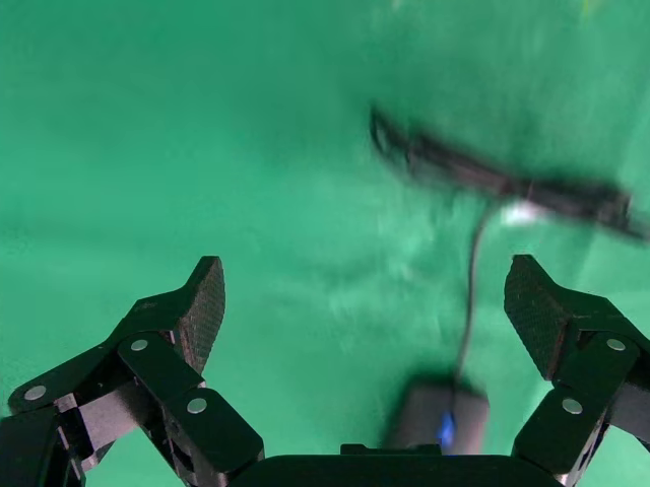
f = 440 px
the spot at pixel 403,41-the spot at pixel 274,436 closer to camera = spot at pixel 403,41
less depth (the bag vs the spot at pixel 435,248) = not visible
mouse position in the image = 439,416
